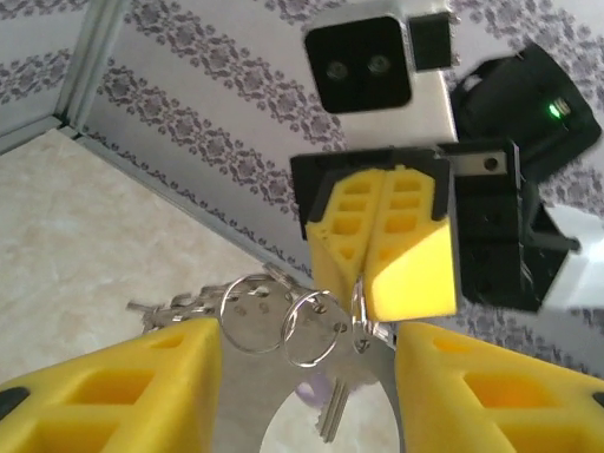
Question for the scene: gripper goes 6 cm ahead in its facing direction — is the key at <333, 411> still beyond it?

No.

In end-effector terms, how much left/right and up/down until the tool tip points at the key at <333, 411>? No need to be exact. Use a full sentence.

The alignment correction needed for the key at <333, 411> in the tool frame is 1 cm right and 6 cm down.

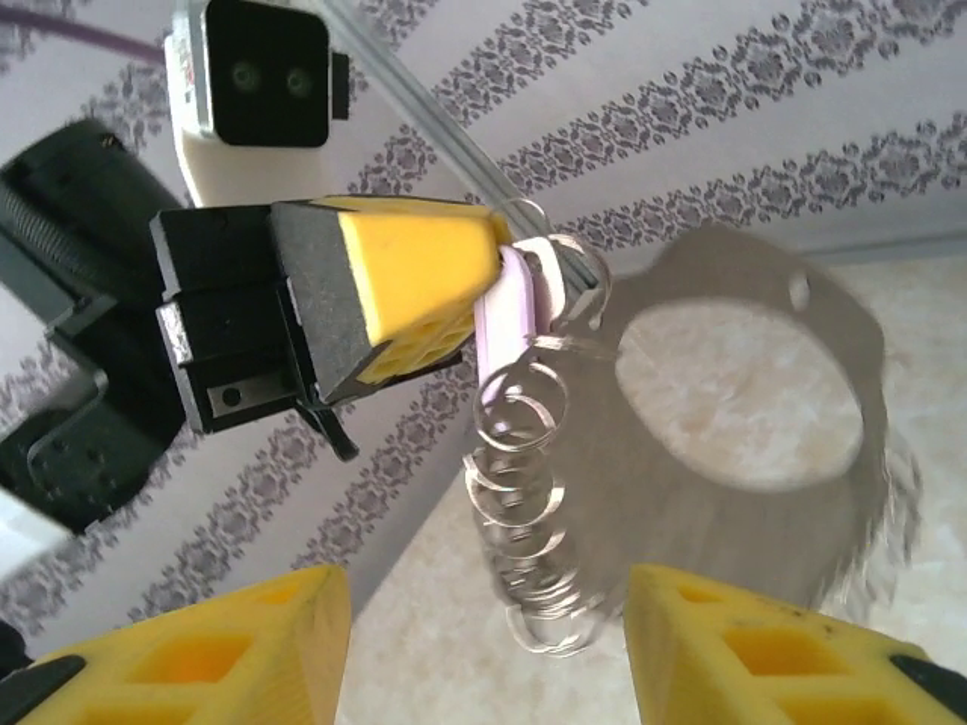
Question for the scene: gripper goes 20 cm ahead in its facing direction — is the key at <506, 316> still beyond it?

No.

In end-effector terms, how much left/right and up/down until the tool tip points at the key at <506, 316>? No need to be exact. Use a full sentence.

The alignment correction needed for the key at <506, 316> in the tool frame is 1 cm right and 2 cm up.

